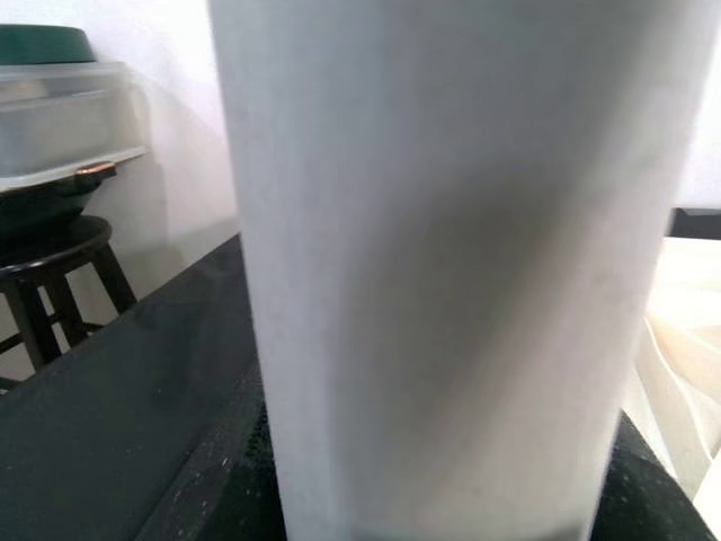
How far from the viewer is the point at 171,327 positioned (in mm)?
394

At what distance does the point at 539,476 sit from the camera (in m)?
0.062

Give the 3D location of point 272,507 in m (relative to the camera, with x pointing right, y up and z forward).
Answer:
(-0.013, -0.035, 0.067)

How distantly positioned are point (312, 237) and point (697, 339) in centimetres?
32.9

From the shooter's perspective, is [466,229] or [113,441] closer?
[466,229]

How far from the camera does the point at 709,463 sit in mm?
216

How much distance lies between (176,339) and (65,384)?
81mm

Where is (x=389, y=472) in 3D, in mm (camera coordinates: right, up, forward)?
(4, -28, 62)

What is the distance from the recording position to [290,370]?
0.204ft

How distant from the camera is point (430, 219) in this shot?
0.164 ft

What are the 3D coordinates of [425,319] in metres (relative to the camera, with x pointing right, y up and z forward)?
(0.008, -0.006, 0.054)

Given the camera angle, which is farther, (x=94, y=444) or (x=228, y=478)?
(x=94, y=444)

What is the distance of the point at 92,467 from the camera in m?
0.270

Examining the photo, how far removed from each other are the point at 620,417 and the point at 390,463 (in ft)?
0.119

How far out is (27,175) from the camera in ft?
1.921

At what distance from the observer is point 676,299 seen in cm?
32.9

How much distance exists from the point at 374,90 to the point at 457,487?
0.052 meters

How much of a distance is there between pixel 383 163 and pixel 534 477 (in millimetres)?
47

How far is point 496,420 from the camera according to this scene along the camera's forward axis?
59mm

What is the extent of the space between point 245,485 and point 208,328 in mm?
348

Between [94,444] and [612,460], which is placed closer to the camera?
[612,460]
